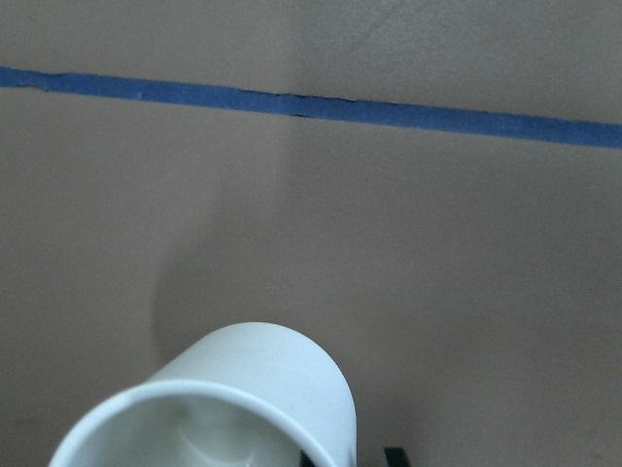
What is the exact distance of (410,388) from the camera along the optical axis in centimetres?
20.3

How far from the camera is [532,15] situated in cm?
18.9

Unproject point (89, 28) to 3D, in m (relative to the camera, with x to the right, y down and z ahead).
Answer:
(-0.105, -0.096, 0.211)

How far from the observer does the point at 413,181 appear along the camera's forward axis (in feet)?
0.650

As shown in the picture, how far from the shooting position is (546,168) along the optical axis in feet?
0.628

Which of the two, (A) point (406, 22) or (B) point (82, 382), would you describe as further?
(B) point (82, 382)

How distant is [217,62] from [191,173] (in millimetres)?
52

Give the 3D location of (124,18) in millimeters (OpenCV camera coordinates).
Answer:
(-87, -99, 209)

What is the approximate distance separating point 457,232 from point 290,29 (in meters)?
0.116

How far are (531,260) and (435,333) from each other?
52 mm

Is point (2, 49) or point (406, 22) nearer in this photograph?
point (406, 22)

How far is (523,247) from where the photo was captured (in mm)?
194

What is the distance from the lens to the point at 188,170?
0.687 feet

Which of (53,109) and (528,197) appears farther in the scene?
(53,109)

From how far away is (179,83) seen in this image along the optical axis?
0.681 ft

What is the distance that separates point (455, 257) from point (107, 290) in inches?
6.46

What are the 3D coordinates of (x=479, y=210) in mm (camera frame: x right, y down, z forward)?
(73, -9, 196)

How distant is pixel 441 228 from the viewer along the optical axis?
19.8 cm

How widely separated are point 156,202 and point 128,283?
4.2 centimetres

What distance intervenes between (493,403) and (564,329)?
1.76 inches

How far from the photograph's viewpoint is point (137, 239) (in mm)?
214
